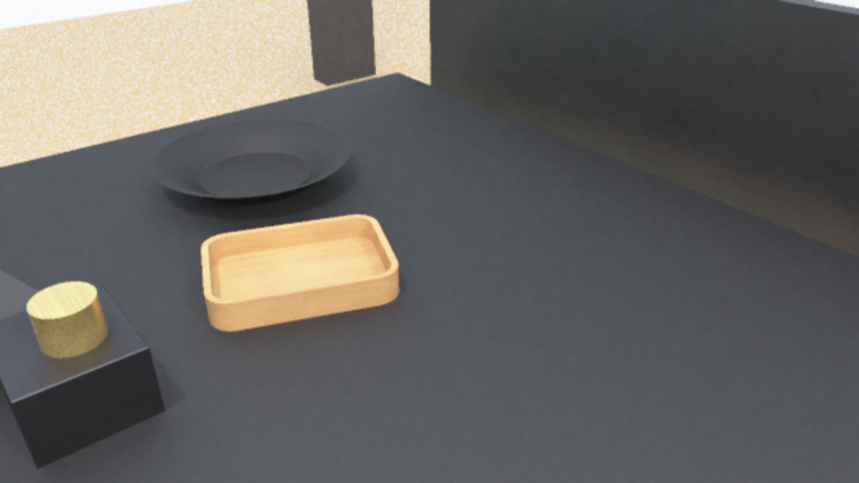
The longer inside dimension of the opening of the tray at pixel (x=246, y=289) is 0.108m.
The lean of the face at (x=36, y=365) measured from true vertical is 90°.
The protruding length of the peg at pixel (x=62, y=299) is 0.023m.
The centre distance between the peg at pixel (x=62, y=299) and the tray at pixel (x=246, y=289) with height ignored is 0.143m.
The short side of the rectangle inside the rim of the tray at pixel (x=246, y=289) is 0.076m.
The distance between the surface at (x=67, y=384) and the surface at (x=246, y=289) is 0.141m.
